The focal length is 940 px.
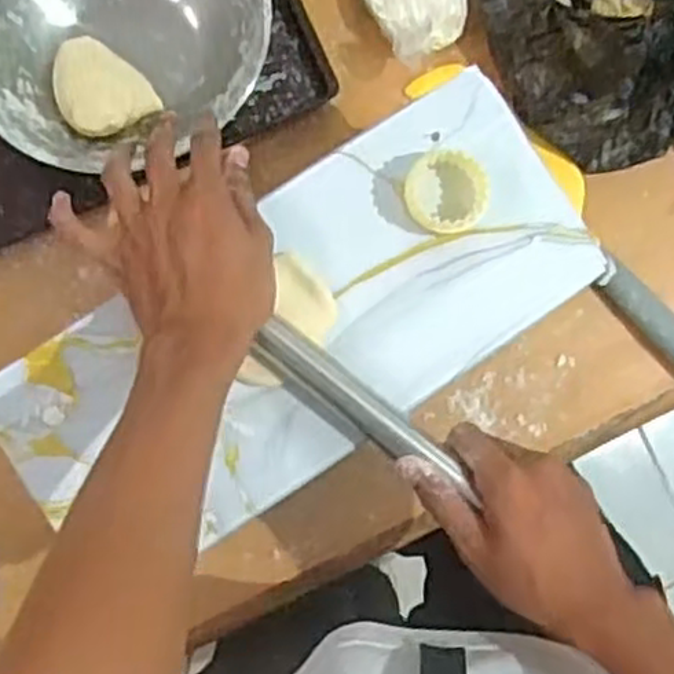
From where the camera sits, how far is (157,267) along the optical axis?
523 mm

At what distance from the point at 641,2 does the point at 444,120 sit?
7.64 inches

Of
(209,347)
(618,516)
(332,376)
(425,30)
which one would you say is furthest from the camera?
(618,516)

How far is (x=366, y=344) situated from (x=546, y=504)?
0.467 feet

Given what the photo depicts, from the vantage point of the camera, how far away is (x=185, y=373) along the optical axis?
471 millimetres

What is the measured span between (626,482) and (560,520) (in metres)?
1.027

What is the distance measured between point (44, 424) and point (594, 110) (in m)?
0.449

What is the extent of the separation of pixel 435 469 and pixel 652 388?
260 millimetres

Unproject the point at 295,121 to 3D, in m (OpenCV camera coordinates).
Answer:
(-0.033, -0.168, 0.727)

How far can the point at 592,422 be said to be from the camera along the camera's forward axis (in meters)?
0.726

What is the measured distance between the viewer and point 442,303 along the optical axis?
581 mm

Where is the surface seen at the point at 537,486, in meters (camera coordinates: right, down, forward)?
(0.111, 0.083, 0.525)

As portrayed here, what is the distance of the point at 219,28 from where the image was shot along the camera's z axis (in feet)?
2.285

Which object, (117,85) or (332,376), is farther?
(117,85)

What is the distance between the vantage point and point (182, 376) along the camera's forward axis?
0.469 m

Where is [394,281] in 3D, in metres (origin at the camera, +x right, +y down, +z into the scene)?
(0.035, -0.035, 0.581)

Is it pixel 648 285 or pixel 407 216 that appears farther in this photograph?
pixel 648 285

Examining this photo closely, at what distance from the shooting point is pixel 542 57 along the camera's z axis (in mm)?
688

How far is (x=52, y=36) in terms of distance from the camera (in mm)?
699

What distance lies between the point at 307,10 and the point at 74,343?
1.106ft

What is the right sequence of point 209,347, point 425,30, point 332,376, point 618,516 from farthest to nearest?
point 618,516
point 425,30
point 332,376
point 209,347

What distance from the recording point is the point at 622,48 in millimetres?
669

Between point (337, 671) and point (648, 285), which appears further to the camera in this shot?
point (648, 285)
